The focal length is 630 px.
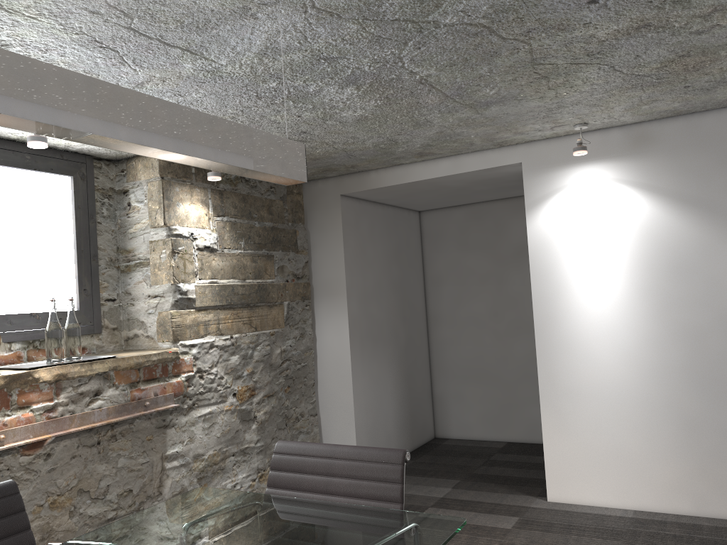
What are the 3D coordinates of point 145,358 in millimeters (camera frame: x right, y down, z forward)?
(-1090, 429, 3154)

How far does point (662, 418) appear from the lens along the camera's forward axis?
3436mm

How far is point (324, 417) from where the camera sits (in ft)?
14.8

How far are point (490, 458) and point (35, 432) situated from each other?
3.24 m

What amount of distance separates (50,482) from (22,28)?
6.06 feet

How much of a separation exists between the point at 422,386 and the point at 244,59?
12.2 ft

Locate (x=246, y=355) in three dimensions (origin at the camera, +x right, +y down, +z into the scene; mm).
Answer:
(-715, 511, 3854)

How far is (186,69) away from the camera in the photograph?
2288mm

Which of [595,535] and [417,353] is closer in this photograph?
[595,535]

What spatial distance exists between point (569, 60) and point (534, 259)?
5.05 feet

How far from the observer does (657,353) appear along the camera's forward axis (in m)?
3.45

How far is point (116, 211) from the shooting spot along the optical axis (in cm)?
354

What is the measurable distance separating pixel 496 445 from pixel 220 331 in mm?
2652

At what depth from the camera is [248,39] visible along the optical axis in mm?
2058

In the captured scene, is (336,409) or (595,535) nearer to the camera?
(595,535)

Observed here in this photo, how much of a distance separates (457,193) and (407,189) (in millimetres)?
523

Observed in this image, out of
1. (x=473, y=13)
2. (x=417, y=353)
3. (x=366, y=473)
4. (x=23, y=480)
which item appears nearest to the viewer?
(x=366, y=473)

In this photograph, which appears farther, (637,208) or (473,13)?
(637,208)

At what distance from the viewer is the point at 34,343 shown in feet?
10.1

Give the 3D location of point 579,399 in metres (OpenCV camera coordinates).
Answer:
(1.25, 0.73, 3.65)

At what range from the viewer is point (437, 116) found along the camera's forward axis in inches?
122

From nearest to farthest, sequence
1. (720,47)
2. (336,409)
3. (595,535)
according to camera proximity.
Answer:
(720,47) → (595,535) → (336,409)

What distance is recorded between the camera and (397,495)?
1762mm
